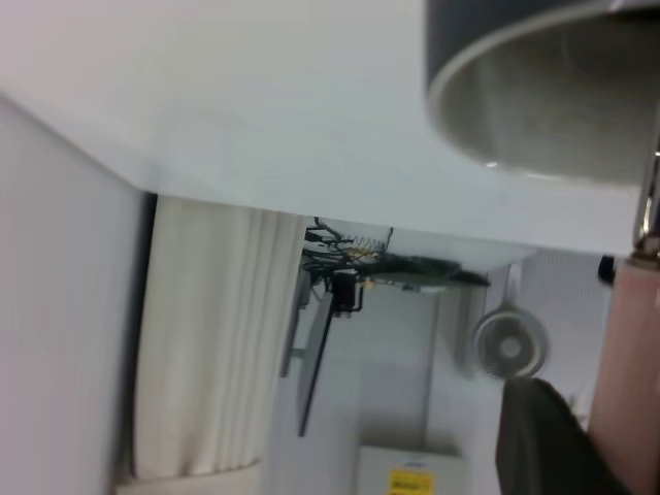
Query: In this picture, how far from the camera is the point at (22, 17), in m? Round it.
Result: 0.30 meters
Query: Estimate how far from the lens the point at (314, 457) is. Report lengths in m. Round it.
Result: 2.59 meters
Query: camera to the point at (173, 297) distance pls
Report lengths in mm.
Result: 715 millimeters
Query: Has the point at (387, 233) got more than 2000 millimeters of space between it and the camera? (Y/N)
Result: N
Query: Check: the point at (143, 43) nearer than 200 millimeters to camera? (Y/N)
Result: N
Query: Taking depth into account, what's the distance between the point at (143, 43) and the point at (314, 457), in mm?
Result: 2474 millimeters
